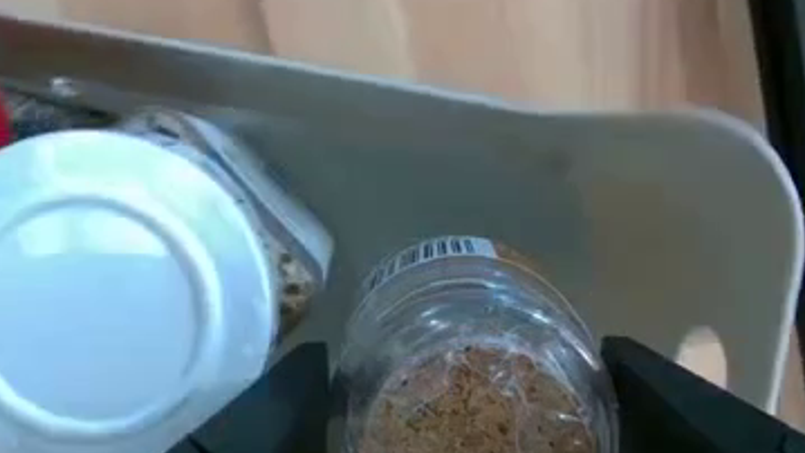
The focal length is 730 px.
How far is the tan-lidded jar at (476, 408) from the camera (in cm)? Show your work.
Real size ≈ 3.3 cm
Edges: (348, 415), (612, 402)
Apparent size = √((612 − 348)² + (415 − 402)²) = 264 px
Depth = focal length × real size ÷ apparent size = 730 × 3.3 ÷ 264 = 9.1 cm
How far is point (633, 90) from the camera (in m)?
0.205
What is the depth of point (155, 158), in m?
0.088
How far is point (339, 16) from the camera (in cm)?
19.6
